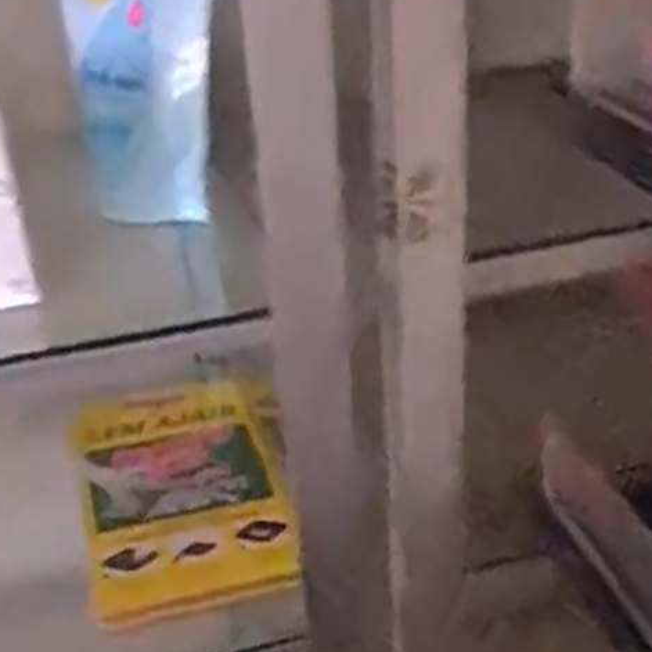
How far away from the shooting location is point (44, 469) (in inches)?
37.13

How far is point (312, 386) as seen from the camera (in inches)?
22.95

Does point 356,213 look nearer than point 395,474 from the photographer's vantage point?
Yes

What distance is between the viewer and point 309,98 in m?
0.49

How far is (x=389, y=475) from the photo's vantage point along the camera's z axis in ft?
2.08

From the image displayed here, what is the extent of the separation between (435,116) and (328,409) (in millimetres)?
166

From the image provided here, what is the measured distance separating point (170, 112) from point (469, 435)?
0.875 ft

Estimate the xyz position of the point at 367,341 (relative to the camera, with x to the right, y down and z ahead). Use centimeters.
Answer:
(2.3, 0.8, 58.7)

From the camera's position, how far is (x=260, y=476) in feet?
2.56

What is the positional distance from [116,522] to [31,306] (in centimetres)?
21.1

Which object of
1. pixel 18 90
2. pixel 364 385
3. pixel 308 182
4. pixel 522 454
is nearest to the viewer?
pixel 308 182

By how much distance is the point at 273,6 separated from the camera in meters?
0.47

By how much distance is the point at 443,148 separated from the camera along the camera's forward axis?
0.55 metres

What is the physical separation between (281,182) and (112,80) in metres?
0.20

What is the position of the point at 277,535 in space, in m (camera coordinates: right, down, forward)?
(-0.032, 0.140, 0.719)

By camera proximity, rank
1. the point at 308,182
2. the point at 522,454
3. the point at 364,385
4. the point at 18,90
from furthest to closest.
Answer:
the point at 18,90 → the point at 522,454 → the point at 364,385 → the point at 308,182

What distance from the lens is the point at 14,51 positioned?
949mm

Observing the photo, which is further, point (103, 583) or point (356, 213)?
point (103, 583)

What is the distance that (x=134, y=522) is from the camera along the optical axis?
0.75 m

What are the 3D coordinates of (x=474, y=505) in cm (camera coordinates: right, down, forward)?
(9.2, 11.2, 66.8)

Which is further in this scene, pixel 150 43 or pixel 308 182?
pixel 150 43

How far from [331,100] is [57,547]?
0.60 meters

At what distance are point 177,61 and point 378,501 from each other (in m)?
0.29
